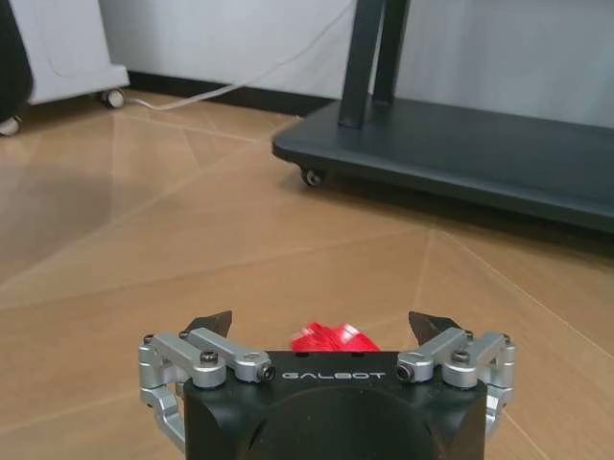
Input: distance from camera to the spot at pixel 359,270?
A) 441 millimeters
B) 1398 millimeters
C) 2488 millimeters
D) 785 millimeters
Output: A
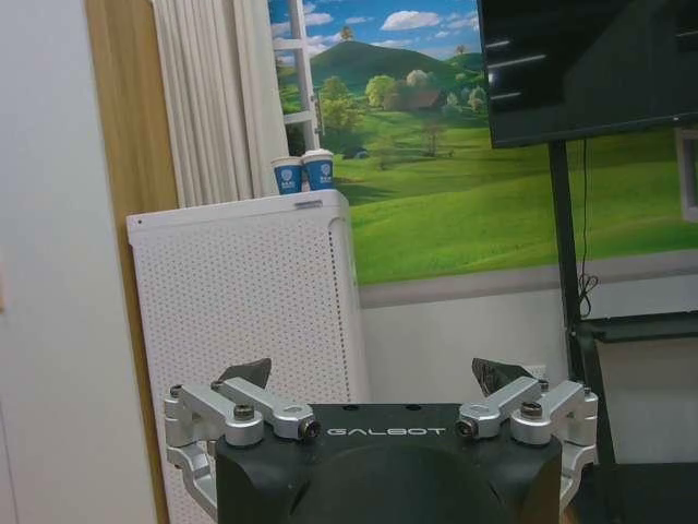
Input: distance from camera to the spot at pixel 503,305?
A) 970 millimeters
B) 1478 millimeters
Output: B
